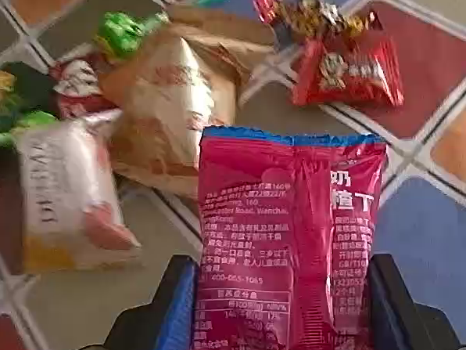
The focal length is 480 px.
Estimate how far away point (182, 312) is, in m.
0.099
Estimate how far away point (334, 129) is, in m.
0.190
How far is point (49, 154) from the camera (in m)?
0.159
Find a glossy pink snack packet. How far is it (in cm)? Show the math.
Pixel: (286, 264)
Opposite edges: (200, 261), (366, 271)
Span in pixels = sqrt((366 - 200)^2 + (271 - 261)^2) = 166 px
Physical span ≈ 4.0 cm
Depth = focal length * physical span / span in pixels = 480 * 4.0 / 166 = 11.6 cm
